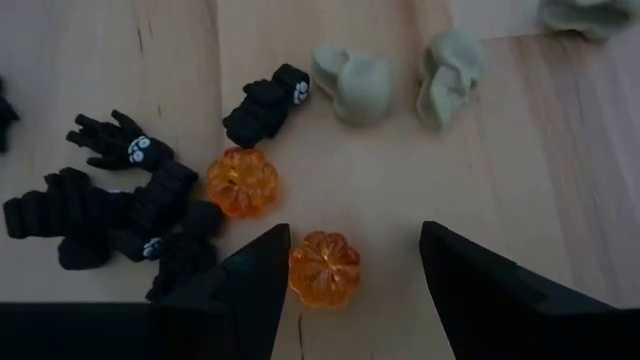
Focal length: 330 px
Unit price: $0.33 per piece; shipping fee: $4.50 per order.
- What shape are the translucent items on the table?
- Round and ribbed, like pumpkins
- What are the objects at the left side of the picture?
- They are a cluster of small black figures with white markings.
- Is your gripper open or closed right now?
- The gripper is open.
- How much is the distance from the spot at (299, 269) to the spot at pixel (538, 210) in metres? Answer in a sentence.
- That's roughly 0.085 m.
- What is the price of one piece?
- $0.33
- From where this photo was taken, how far away is the spot at pixel (197, 177) in metres? Answer in a sentence.
- The camera is 0.110 m from the spot at pixel (197, 177).
